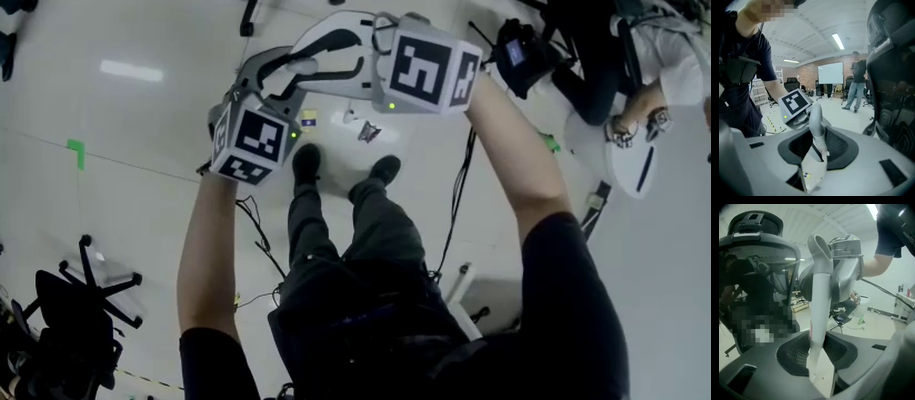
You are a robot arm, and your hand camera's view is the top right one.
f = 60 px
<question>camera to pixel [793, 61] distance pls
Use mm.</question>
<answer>3542</answer>
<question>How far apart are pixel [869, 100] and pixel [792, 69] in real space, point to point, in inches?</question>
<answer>247.8</answer>
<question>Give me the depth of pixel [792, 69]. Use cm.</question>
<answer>510.0</answer>
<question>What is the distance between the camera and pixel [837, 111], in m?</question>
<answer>1.866</answer>
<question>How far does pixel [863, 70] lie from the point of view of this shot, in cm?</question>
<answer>115.0</answer>
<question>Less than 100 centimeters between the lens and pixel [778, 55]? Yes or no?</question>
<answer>No.</answer>
